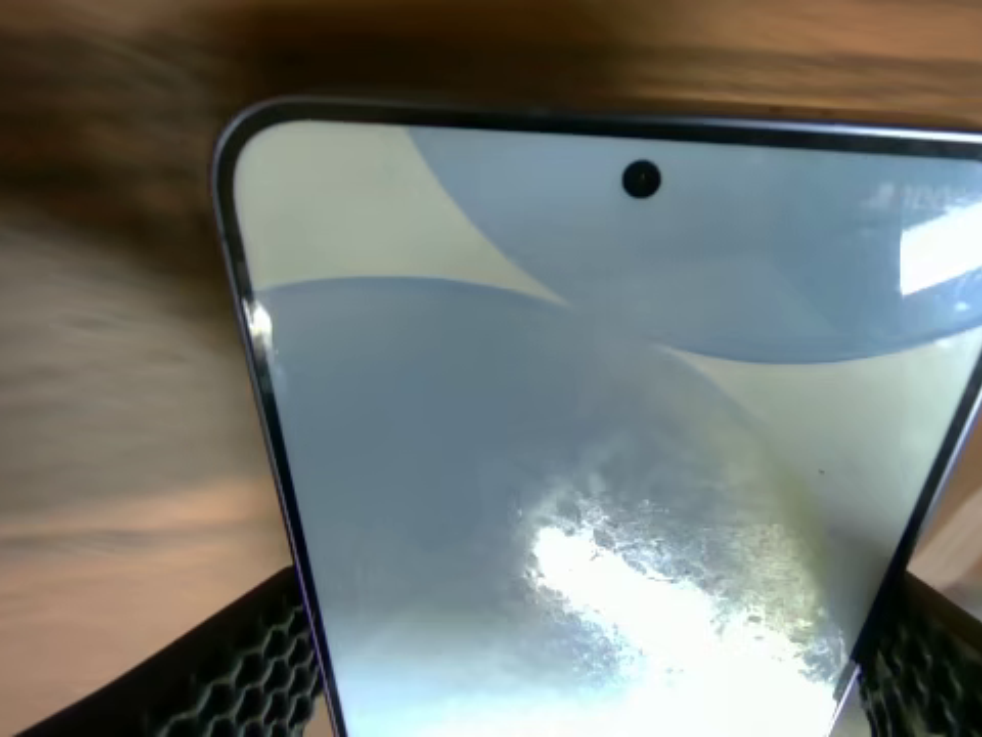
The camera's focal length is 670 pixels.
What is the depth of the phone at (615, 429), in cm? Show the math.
Actual size: about 8.0 cm
Opposite edges: (260, 412), (958, 446)
Size in pixels = sqrt((958 - 260)^2 + (446 - 412)^2) = 699 px
Distance = focal length * actual size / size in pixels = 670 * 8.0 / 699 = 7.7 cm
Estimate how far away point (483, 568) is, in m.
0.083
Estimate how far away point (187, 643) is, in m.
0.071
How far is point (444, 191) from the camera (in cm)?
6.3
